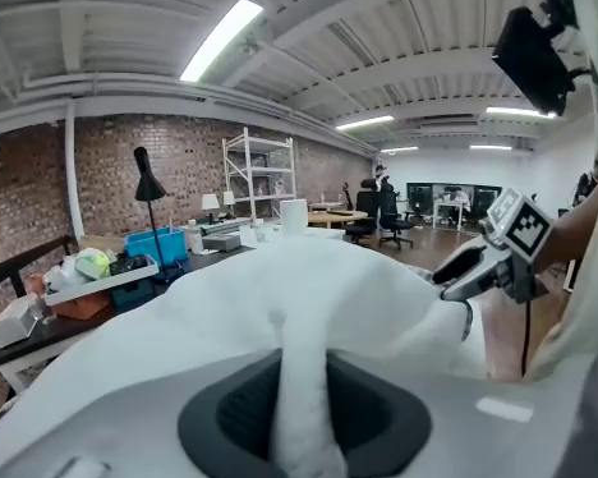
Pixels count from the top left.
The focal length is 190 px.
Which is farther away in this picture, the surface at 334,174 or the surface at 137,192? surface at 334,174
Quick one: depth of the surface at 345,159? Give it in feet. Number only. 18.6
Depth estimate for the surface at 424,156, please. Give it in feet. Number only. 16.7
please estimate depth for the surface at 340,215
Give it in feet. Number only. 7.5
